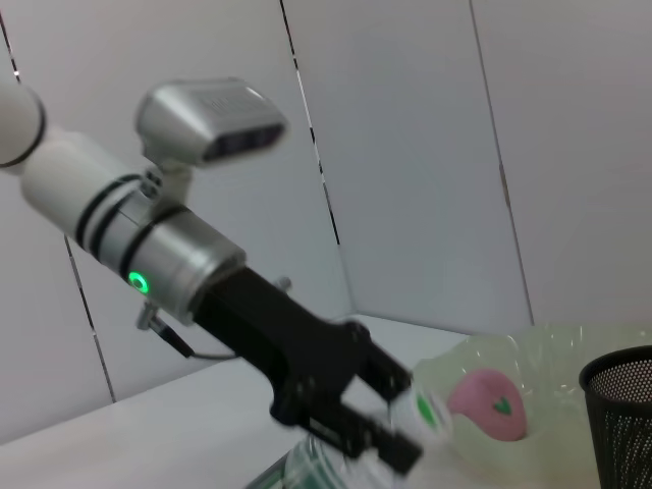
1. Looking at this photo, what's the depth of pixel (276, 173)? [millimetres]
Roughly 1004 millimetres.
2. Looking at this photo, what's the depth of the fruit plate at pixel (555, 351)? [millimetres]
Roughly 595 millimetres.
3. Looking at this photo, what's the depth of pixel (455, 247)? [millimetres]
Roughly 792 millimetres.
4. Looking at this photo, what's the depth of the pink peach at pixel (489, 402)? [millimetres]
Roughly 493 millimetres.
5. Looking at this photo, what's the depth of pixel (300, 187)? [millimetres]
Roughly 1025 millimetres.
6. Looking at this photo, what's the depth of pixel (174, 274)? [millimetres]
Roughly 367 millimetres.
